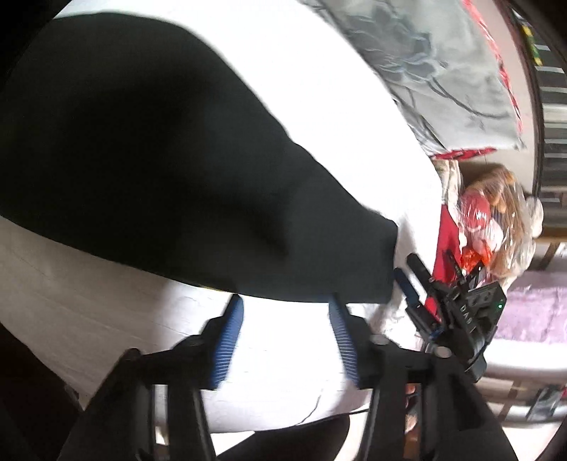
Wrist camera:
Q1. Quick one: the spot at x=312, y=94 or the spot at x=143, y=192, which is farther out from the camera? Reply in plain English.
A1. My answer is the spot at x=312, y=94.

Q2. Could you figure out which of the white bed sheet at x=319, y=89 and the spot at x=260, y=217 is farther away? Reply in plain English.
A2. The white bed sheet at x=319, y=89 is the more distant one.

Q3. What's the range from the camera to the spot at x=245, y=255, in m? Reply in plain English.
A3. Close to 0.145 metres.

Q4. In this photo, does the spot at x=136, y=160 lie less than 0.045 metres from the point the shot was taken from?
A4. No

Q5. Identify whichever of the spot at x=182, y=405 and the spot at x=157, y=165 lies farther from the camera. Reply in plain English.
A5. The spot at x=157, y=165 is further.

